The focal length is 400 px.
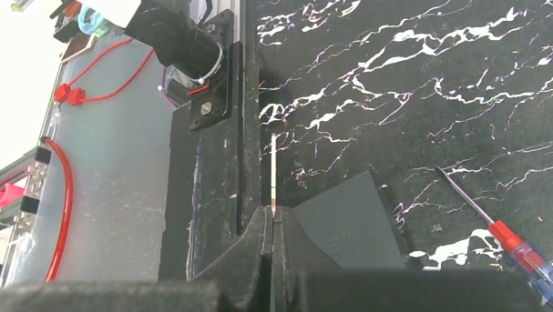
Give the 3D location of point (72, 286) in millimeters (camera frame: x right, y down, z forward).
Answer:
(-17, 11, 34)

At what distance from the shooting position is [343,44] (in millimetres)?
443

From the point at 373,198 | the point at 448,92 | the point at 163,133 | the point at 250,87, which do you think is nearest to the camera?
the point at 373,198

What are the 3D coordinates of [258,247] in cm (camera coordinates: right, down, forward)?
(-0.5, 2.3, 9.9)

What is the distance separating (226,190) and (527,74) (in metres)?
0.32

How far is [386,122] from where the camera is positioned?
1.216 feet

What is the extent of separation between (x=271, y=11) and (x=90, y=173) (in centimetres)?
41.1

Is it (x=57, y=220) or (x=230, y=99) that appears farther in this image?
(x=57, y=220)

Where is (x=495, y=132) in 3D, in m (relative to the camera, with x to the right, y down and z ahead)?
(0.173, -0.019, 0.309)

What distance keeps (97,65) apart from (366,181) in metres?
0.72

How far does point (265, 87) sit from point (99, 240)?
339mm

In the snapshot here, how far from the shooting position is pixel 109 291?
0.109 ft

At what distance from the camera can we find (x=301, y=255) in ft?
0.31

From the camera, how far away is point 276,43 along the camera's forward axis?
1.686 ft

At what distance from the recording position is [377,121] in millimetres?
378

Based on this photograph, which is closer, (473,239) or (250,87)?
(473,239)

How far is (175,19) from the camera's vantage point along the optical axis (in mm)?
472

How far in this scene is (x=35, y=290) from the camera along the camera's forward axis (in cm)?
3.3

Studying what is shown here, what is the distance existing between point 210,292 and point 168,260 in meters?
0.47

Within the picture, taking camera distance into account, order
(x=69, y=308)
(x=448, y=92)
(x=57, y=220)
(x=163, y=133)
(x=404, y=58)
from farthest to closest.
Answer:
(x=57, y=220) → (x=163, y=133) → (x=404, y=58) → (x=448, y=92) → (x=69, y=308)

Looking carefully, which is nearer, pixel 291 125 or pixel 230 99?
pixel 291 125

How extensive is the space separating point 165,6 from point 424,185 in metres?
0.35

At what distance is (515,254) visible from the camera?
25.5 cm
